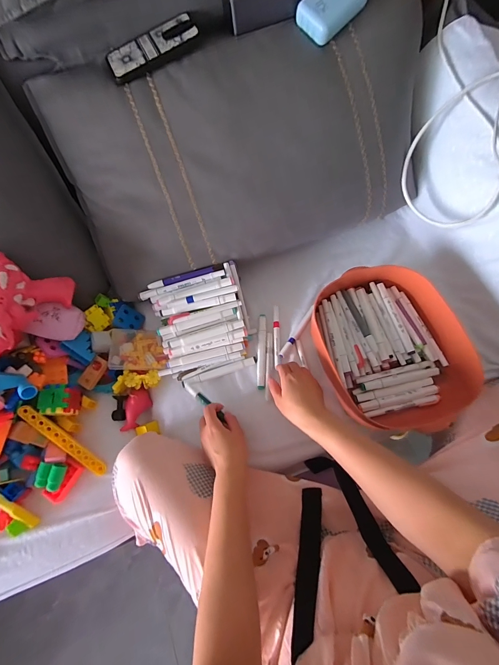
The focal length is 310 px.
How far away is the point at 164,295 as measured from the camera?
23.38 inches

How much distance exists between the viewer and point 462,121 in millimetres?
563

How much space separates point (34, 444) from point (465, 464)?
0.704 m

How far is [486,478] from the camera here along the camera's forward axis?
0.470 m

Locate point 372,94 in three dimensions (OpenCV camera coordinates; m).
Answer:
(0.212, -0.413, 0.542)

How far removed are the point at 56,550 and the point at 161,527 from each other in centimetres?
22.6

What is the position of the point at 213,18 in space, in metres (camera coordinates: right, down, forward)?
(-0.061, -0.525, 0.523)

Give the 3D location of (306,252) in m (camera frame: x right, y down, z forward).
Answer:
(0.114, -0.160, 0.629)

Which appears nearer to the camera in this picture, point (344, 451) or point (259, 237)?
point (344, 451)

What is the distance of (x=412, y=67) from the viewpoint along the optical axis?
0.561 metres

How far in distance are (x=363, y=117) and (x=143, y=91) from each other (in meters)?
0.376

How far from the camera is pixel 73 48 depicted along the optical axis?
0.514 m

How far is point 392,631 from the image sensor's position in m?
0.279

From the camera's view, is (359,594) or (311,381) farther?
(311,381)

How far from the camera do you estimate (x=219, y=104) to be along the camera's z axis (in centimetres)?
51.3

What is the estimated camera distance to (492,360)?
593 millimetres

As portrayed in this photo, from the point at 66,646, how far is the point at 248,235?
48.56 inches

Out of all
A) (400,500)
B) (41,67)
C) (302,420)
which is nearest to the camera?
(400,500)

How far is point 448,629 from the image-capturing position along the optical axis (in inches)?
9.86

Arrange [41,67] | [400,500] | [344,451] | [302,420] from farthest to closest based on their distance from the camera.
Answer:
1. [41,67]
2. [302,420]
3. [344,451]
4. [400,500]

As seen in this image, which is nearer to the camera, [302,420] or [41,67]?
[302,420]

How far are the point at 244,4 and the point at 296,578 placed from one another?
34.65 inches

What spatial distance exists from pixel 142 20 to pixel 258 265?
432 millimetres
